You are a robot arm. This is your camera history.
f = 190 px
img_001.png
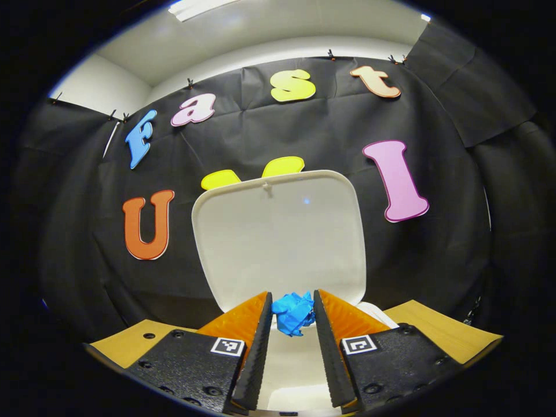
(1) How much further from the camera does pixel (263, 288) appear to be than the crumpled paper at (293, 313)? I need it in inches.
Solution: around 2.7 inches
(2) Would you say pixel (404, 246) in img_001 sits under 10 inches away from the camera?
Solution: no
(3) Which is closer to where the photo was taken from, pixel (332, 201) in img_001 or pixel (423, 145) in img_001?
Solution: pixel (332, 201) in img_001
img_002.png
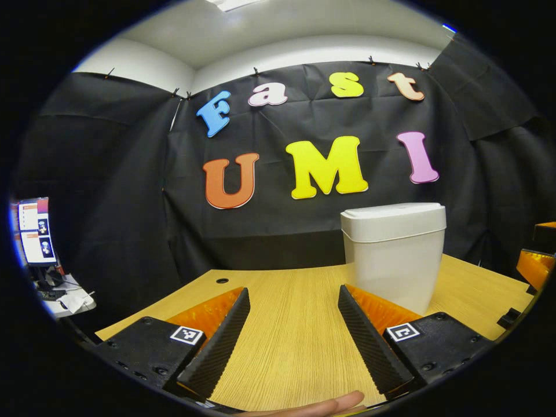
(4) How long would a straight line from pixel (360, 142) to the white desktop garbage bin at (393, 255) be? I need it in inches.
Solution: around 26.7 inches
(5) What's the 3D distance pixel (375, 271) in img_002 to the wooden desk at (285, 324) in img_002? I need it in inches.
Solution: around 9.8 inches
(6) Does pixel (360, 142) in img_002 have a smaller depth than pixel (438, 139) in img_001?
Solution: no
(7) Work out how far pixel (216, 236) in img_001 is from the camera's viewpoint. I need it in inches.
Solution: around 7.4 inches
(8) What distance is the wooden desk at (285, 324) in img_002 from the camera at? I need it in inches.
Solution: around 13.4 inches
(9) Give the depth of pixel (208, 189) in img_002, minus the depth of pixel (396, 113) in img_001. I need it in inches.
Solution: 12.2 inches
